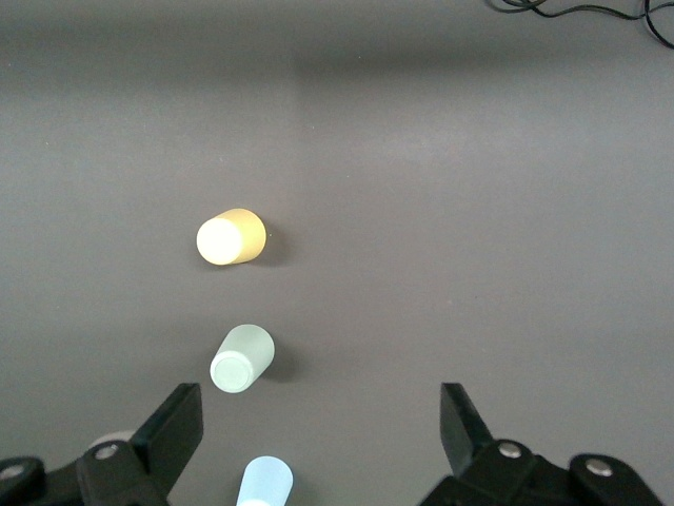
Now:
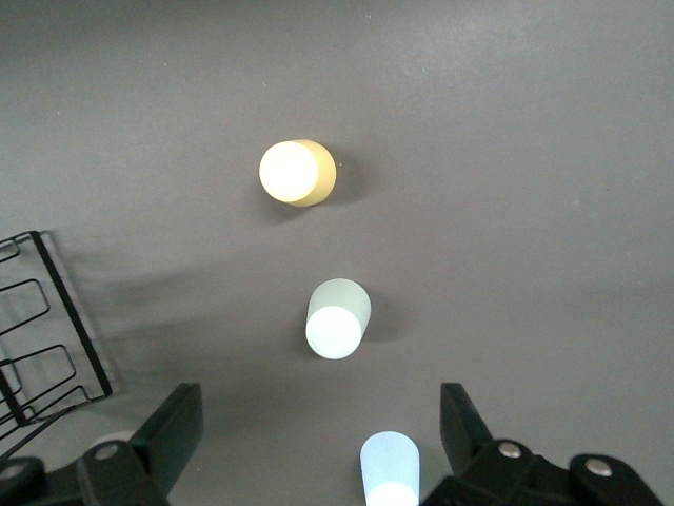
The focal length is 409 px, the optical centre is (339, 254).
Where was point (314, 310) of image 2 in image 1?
[223, 348]
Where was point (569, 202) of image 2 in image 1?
[444, 301]
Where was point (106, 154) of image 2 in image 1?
[80, 185]
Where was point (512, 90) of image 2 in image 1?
[414, 206]
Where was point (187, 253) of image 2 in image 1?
[132, 279]
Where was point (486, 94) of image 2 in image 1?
[393, 204]
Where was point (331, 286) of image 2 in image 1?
[243, 330]
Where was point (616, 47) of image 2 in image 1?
[496, 192]
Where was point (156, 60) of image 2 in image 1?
[137, 121]
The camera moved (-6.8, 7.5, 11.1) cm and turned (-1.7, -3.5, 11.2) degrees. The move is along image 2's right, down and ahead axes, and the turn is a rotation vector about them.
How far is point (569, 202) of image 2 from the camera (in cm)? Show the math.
Match in image 1: (444, 301)
Lens distortion: small
With the camera's turn undone = (444, 301) rotated by (1.7, 3.5, -11.2) degrees = (477, 266)
Disparity in x = 477 - 569 = -92 px
Pixels from centre = 477 - 339 = 138 px
Depth = (focal length * move right - pixels from centre * move ahead) / disparity = (409 * (-6.8) - 138 * 11.1) / (-92) = (-2781.2 - 1531.8) / (-92) = -4313 / (-92) = 46.9 cm
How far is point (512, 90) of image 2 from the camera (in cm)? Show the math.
Match in image 1: (414, 206)
Lens distortion: small
With the camera's turn undone = (414, 206) rotated by (1.7, 3.5, -11.2) degrees = (428, 177)
Disparity in y = 177 - 90 = 87 px
Pixels from centre = 177 - 254 = -77 px
Depth = (focal length * move down - pixels from centre * move ahead) / disparity = (409 * 7.5 - (-77) * 11.1) / 87 = (3067.5 - (-854.7)) / 87 = 3922.2 / 87 = 45.1 cm
